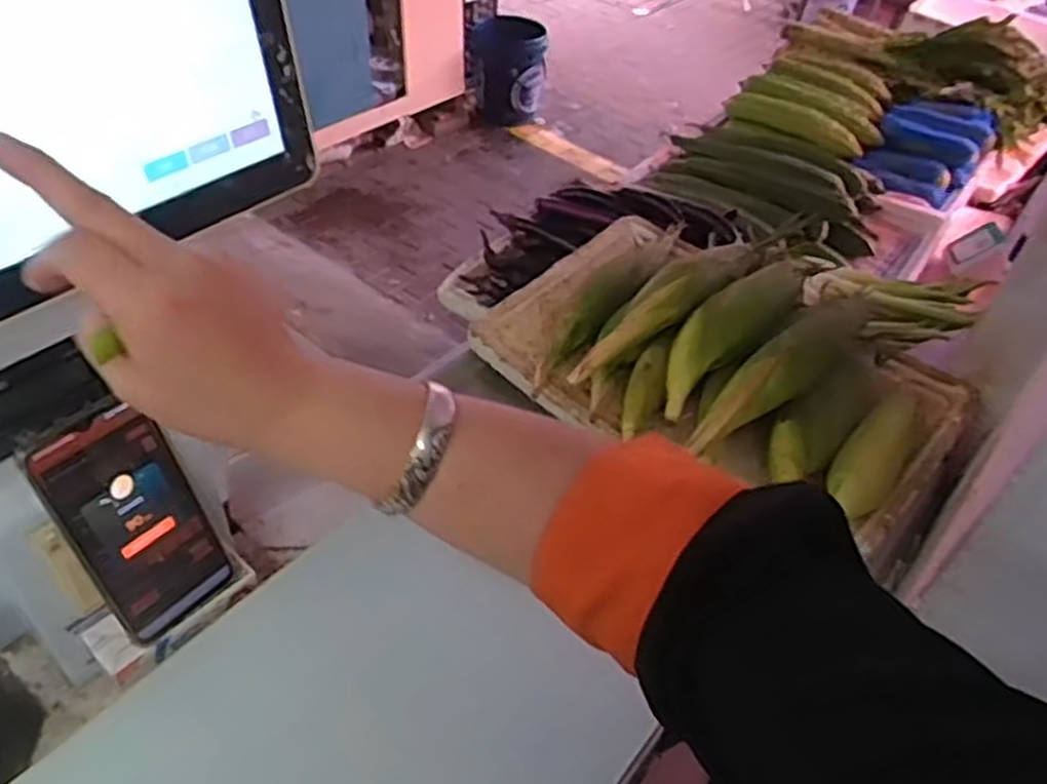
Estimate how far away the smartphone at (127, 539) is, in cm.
51.0
